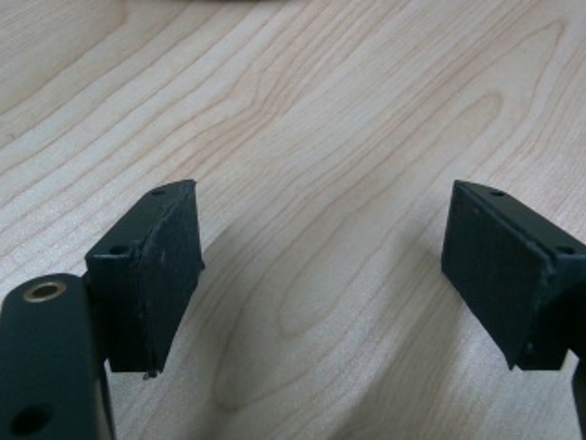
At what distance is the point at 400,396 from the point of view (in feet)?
0.304

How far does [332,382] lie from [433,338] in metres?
0.028

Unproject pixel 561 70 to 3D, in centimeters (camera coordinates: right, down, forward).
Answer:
(9.4, -5.3, 13.8)

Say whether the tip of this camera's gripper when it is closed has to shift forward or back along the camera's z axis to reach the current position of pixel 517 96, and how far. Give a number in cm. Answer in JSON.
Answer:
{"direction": "forward", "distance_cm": 2.1}

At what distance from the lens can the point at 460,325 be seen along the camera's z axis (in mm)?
100

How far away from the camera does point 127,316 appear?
0.069 meters

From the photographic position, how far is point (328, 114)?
0.128m

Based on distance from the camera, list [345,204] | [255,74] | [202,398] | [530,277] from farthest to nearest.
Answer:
[255,74] → [345,204] → [202,398] → [530,277]

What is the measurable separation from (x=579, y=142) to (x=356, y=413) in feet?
0.356

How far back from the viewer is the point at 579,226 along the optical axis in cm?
11.2

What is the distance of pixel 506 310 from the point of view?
7.3cm

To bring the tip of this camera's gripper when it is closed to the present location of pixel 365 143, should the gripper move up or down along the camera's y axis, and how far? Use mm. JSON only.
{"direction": "up", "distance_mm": 26}

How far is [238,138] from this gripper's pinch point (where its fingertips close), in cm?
4.1

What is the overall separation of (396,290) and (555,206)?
0.056 m

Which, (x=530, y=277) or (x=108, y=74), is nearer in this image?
(x=530, y=277)

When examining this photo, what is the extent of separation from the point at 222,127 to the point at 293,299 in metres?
0.059

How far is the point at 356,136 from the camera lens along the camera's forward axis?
0.125m

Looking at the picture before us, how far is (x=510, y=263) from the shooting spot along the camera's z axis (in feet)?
0.236

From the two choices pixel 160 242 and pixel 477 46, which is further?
pixel 477 46

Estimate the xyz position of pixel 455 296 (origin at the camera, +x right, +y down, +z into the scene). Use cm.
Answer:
(4.2, 2.0, 10.3)

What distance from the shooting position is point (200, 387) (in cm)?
9.4

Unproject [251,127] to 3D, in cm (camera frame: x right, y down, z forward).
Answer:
(-1.3, -2.9, 12.6)

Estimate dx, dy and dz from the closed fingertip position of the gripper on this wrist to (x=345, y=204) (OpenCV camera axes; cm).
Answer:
(0.4, -0.7, 0.3)

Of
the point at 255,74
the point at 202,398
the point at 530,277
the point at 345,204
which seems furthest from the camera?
the point at 255,74

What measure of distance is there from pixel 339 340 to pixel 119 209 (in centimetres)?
7.1

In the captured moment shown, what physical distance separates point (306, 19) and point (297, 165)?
0.064m

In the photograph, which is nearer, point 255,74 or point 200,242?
point 200,242
